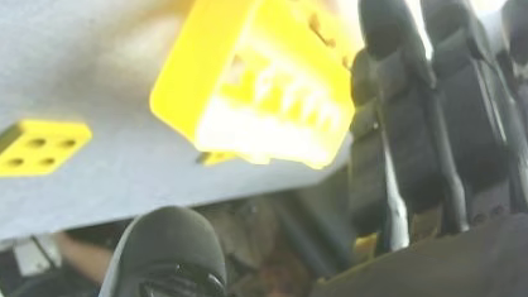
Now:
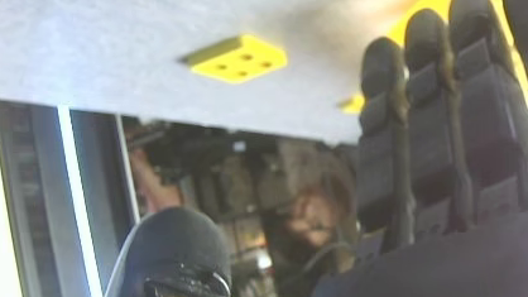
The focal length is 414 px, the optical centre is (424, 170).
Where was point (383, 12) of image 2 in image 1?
[163, 49]
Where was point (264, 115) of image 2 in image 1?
[117, 198]
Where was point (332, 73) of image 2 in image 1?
[162, 130]
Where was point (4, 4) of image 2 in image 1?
out of view
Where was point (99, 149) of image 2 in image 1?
out of view
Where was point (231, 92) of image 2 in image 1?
[56, 186]
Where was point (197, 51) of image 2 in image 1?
out of view
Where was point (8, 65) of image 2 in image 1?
out of view
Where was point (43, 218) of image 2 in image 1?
out of view
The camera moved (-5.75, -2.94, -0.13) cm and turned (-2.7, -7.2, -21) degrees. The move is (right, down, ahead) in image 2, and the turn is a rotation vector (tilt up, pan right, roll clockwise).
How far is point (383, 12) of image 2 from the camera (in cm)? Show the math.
Match in image 1: (163, 49)
Lens distortion: small
With the camera's turn undone = (163, 49) rotated by (2.7, 7.2, 21) degrees = (285, -38)
Disparity in x = 285 - 383 = -98 px
Pixels from centre = 285 - 424 = -139 px
Depth = (focal length * move right - pixels from centre * move ahead) / disparity = (414 * (-5.75) - (-139) * (-0.13)) / (-98) = (-2380.5 - 18.07) / (-98) = -2398.57 / (-98) = 24.5 cm
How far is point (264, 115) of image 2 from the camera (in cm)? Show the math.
Match in image 1: (117, 198)
Lens distortion: small
With the camera's turn undone = (117, 198) rotated by (2.7, 7.2, 21) degrees = (202, 83)
Disparity in x = 202 - 264 = -62 px
Pixels from centre = 202 - 424 = -222 px
Depth = (focal length * move right - pixels from centre * move ahead) / disparity = (414 * (-5.75) - (-222) * (-0.13)) / (-62) = (-2380.5 - 28.86) / (-62) = -2409.36 / (-62) = 38.9 cm
